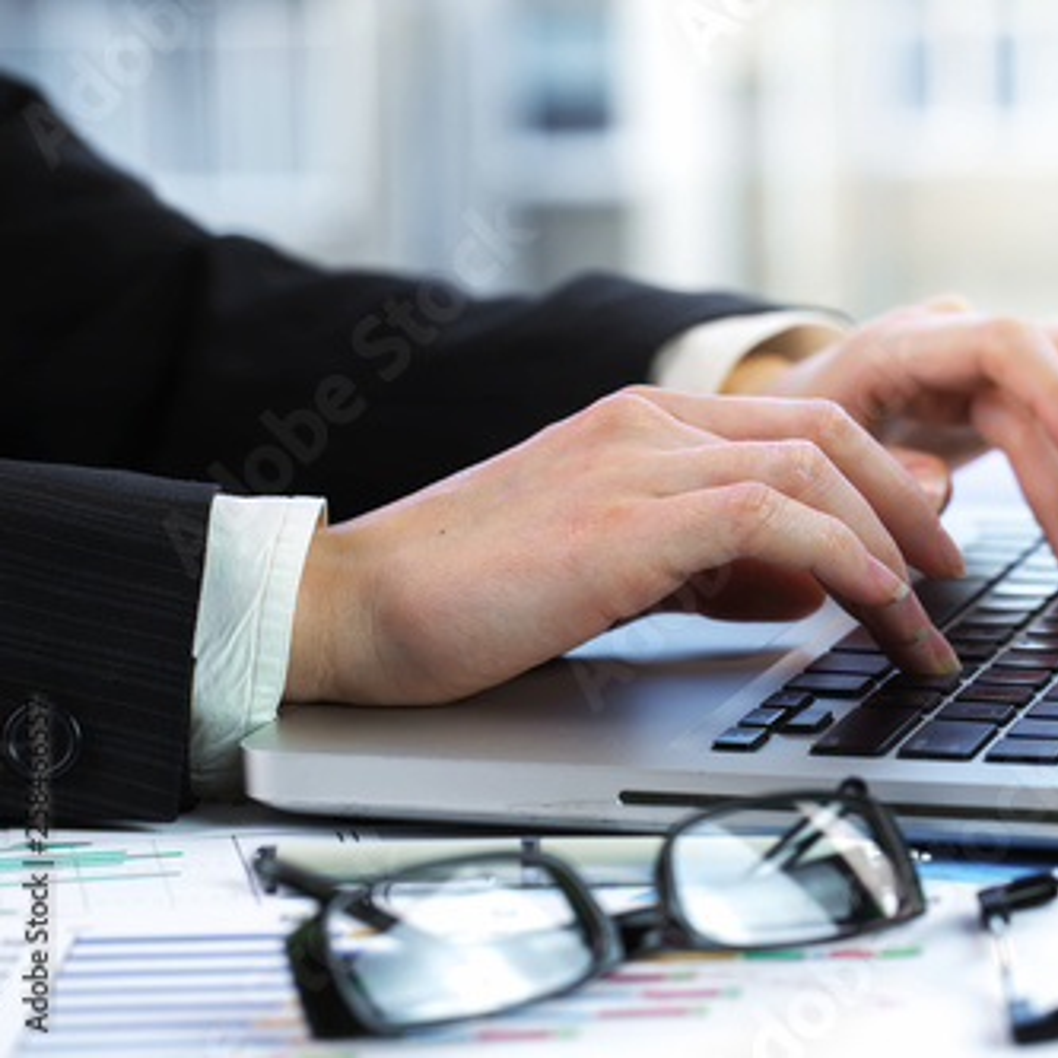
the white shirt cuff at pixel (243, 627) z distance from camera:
74.4 cm
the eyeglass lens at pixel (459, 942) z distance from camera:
60.8 cm
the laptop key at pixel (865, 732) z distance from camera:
71.2 cm
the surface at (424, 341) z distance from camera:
107.9 cm
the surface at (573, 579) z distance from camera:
73.6 cm
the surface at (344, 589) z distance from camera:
75.6 cm
